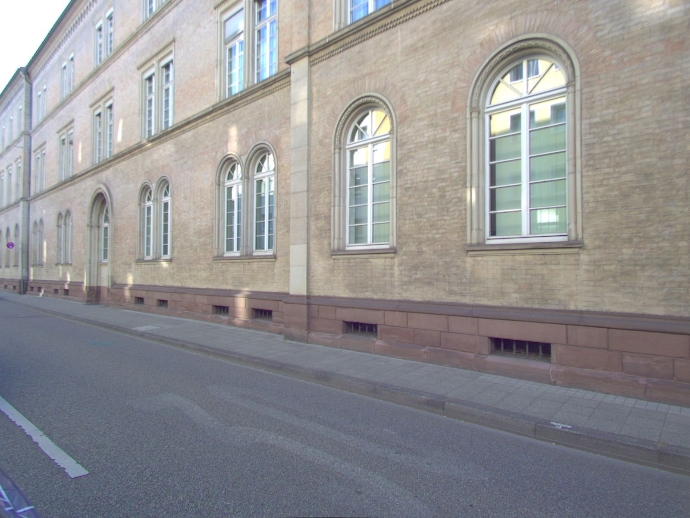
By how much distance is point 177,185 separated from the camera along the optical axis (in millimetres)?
13472

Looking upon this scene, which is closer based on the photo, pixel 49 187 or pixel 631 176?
pixel 631 176

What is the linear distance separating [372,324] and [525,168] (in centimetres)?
362

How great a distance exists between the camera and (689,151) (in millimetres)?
4818

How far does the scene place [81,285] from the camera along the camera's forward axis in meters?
19.4

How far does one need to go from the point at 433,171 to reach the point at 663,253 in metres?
3.24

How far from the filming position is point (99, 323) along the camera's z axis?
1248 cm

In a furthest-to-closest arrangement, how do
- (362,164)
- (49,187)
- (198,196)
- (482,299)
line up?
1. (49,187)
2. (198,196)
3. (362,164)
4. (482,299)

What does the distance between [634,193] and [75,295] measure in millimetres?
22243

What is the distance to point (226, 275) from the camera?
11.5 metres

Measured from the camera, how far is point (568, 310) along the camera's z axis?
561cm

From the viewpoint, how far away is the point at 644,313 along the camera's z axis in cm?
509

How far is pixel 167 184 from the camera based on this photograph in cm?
1448

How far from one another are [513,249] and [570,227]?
0.75 m

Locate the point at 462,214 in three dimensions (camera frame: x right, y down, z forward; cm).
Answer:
(180, -66, 663)

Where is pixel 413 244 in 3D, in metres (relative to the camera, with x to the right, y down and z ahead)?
(1.13, -0.24, 7.20)

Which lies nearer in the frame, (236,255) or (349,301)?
(349,301)

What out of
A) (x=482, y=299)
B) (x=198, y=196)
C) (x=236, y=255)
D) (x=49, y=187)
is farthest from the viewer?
(x=49, y=187)

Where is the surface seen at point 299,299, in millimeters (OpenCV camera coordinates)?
(-941, 809, 8839)

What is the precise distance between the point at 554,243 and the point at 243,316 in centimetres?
752

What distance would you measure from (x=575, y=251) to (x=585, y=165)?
1.06 metres

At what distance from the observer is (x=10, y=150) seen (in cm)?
2999

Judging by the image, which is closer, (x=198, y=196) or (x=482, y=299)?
(x=482, y=299)
